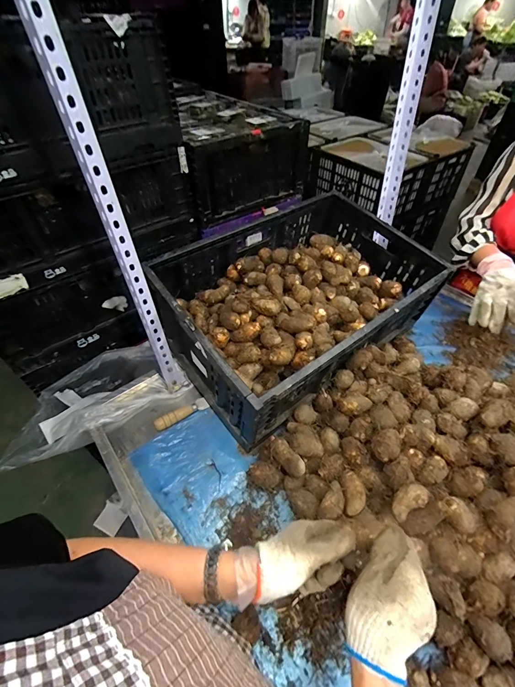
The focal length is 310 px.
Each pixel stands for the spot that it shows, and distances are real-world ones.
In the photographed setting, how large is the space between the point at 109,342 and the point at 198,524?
2.103ft

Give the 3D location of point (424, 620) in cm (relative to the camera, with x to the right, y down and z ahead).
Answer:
(17.0, 28.3, 32.1)

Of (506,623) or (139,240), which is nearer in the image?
(506,623)

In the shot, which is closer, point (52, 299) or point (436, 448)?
point (436, 448)

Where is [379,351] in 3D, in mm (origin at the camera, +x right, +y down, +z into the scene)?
(286, 20, 735)

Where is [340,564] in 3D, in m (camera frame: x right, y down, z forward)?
(0.096, 0.256, 0.365)

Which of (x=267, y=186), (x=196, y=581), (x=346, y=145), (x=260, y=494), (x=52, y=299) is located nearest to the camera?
(x=196, y=581)

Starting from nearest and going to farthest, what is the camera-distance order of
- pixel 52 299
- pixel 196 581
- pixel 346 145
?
pixel 196 581
pixel 52 299
pixel 346 145

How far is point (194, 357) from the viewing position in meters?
0.70

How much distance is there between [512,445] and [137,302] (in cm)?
69.5

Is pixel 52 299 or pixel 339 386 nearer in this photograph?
pixel 339 386

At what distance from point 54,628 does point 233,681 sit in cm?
17.1

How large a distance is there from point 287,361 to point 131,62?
27.36 inches

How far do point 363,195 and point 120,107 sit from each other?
1200 mm

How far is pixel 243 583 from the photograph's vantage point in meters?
0.34

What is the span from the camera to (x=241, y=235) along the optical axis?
30.58 inches

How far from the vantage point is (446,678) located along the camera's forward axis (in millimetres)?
412

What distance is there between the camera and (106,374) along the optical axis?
1043 millimetres

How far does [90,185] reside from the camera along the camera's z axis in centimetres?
41.1

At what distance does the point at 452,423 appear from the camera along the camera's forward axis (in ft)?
1.91

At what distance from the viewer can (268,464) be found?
1.986 feet

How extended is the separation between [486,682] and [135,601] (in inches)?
19.27

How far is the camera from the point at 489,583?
0.47m
